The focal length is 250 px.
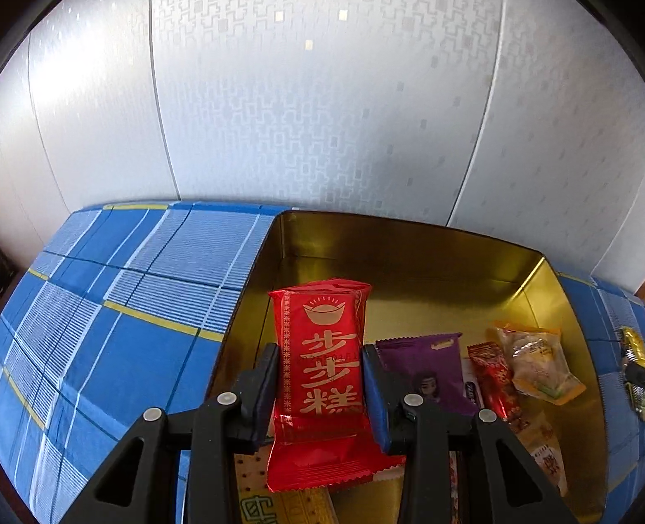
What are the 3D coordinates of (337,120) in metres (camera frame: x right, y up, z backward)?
(0.016, 0.155, -0.246)

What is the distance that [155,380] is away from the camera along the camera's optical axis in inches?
5.72

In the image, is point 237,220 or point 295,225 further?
point 237,220

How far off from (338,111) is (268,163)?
0.107 meters

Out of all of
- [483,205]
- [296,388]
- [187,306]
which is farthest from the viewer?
[483,205]

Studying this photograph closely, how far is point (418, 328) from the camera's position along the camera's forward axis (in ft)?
0.630

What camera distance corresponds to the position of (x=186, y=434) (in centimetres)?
5.6

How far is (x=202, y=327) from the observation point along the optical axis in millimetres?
183

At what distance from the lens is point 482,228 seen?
0.308 metres

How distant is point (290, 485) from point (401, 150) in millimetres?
304

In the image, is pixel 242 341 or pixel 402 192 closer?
pixel 242 341

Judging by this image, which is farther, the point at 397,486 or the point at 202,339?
the point at 202,339

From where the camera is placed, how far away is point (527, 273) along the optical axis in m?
0.214

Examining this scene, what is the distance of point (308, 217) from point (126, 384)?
208 mm

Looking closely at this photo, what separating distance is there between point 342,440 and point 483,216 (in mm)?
329

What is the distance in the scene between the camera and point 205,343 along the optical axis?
6.84 inches

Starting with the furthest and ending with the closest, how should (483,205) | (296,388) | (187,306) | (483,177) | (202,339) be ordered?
(483,205) → (483,177) → (187,306) → (202,339) → (296,388)

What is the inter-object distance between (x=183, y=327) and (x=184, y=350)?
0.022 m

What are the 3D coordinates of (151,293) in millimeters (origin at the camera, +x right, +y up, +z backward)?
(-165, -27, -202)

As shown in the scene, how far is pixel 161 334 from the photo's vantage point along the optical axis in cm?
17.4

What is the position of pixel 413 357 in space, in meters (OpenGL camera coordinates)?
(0.054, -0.056, -0.135)

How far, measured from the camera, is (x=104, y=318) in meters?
0.175

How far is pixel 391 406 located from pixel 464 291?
195 millimetres
